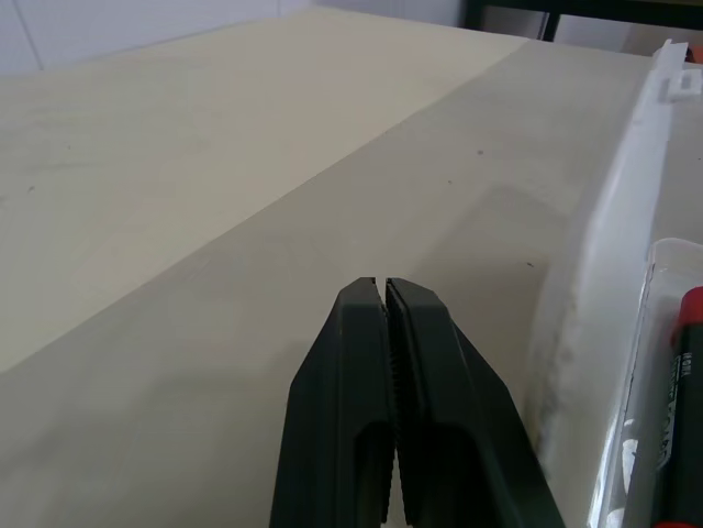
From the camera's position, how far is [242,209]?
23.8cm

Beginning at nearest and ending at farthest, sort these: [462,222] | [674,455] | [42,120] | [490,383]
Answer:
[490,383] → [674,455] → [462,222] → [42,120]

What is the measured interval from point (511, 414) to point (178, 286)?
0.162m

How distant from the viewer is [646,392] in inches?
5.57

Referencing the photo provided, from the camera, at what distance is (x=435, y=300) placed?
0.257 ft

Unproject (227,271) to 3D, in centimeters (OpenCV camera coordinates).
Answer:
(-5.6, 0.2, 19.7)

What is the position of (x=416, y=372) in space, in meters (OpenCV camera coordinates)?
(0.010, 0.016, 0.065)

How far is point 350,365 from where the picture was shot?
6.5 centimetres

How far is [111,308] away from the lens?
17.9 centimetres

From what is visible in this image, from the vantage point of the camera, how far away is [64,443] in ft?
0.428

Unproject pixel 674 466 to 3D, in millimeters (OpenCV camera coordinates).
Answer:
(89, 55, 118)

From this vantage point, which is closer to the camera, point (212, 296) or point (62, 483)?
point (62, 483)

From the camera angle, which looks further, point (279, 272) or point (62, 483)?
point (279, 272)

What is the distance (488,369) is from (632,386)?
0.110 meters

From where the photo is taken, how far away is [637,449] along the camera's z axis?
12.7 centimetres

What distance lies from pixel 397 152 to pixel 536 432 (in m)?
0.250

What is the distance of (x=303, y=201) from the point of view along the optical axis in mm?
244

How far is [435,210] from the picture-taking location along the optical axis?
237mm

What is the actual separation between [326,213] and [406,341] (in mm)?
170

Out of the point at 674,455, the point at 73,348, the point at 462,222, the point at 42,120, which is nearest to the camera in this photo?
the point at 674,455

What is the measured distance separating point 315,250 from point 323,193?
0.055 m

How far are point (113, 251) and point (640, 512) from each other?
0.226 m
